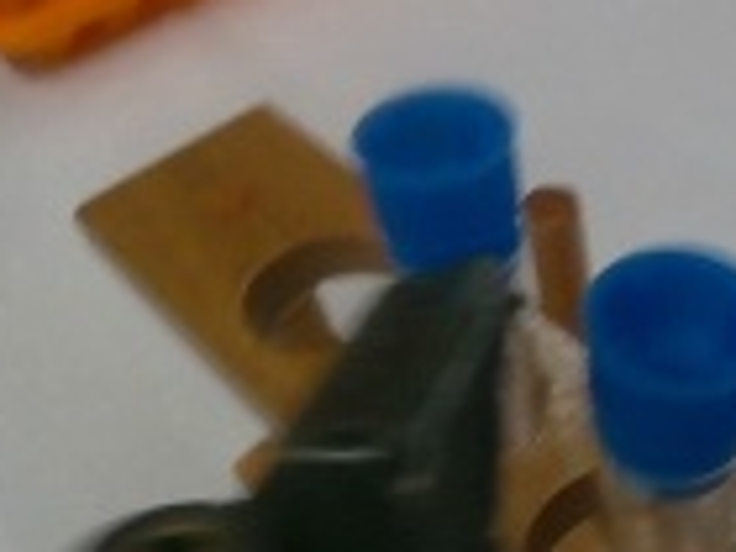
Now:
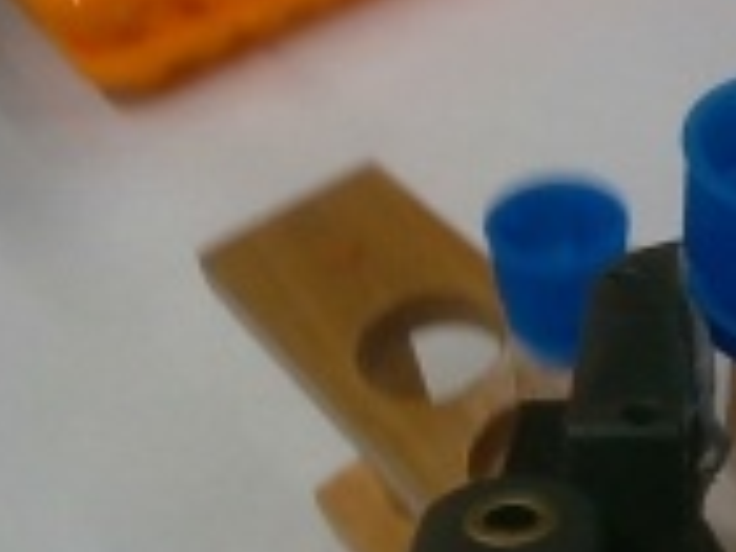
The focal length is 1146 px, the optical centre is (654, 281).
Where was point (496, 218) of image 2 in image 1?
[370, 135]
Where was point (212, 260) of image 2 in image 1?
[88, 212]
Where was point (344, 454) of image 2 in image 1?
[256, 422]
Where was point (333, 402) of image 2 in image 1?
[219, 359]
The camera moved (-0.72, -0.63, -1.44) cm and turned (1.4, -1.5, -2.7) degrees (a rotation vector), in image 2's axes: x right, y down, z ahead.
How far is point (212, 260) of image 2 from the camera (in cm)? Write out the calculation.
Match in image 1: (88, 212)
Lens distortion: small
With the camera's turn undone = (88, 212) rotated by (-1.4, 1.5, 2.7) degrees = (129, 215)
Disparity in x = 129 - 212 = -83 px
Pixels from centre = 129 - 654 = -525 px
Depth = (focal length * move right - pixels from centre * move ahead) / disparity = (1146 * (-0.72) - (-525) * (-1.44)) / (-83) = (-825.12 - 756) / (-83) = -1581.12 / (-83) = 19.0 cm
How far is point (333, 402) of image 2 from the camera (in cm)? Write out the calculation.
Match in image 1: (219, 359)
Lens distortion: small
With the camera's turn undone = (219, 359) rotated by (-1.4, 1.5, 2.7) degrees = (248, 367)
Disparity in x = 248 - 333 = -85 px
Pixels from centre = 248 - 654 = -406 px
Depth = (focal length * move right - pixels from centre * move ahead) / disparity = (1146 * (-0.72) - (-406) * (-1.44)) / (-85) = (-825.12 - 584.64) / (-85) = -1409.76 / (-85) = 16.6 cm
